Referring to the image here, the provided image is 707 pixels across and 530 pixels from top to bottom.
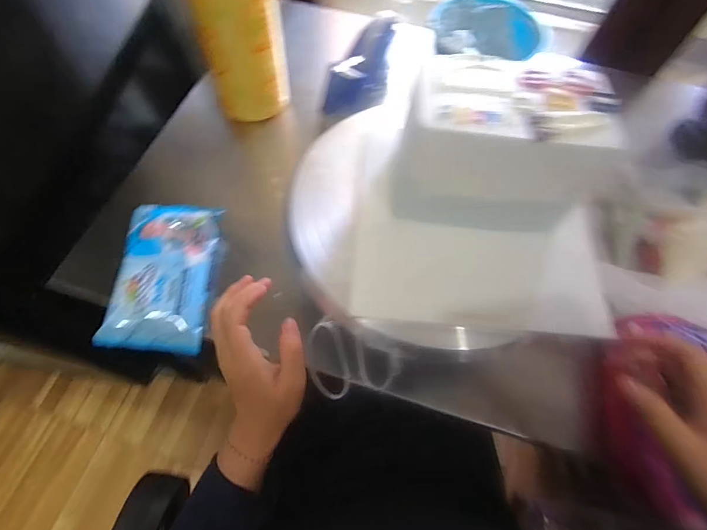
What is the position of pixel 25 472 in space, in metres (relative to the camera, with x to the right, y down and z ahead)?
(-0.893, 0.566, 1.002)

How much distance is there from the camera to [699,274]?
1.526ft

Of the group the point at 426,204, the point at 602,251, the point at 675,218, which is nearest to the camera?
the point at 426,204

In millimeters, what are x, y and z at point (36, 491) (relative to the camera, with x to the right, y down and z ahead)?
(-846, 603, 982)

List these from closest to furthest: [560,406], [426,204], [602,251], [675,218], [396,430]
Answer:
[426,204] → [560,406] → [675,218] → [602,251] → [396,430]

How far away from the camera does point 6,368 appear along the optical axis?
1.082 meters

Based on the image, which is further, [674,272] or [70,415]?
[70,415]

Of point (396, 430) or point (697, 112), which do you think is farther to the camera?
point (697, 112)

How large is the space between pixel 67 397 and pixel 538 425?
49.30 inches

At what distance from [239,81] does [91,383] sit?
104.5cm

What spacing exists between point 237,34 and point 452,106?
13.80 inches

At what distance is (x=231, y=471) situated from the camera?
300 mm

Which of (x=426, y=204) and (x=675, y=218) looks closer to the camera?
(x=426, y=204)

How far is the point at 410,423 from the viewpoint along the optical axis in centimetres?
58.6

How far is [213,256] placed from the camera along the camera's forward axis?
460 mm

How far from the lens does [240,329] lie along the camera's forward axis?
27.0 cm

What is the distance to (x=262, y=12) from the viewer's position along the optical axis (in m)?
0.469

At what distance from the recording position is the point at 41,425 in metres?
1.055

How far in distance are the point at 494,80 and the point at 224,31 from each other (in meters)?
0.364

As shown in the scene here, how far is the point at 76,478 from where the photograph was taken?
3.274ft

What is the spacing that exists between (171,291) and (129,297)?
0.142ft

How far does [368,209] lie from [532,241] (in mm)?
147

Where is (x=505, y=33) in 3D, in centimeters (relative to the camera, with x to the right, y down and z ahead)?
(26.6, -40.7, 65.0)
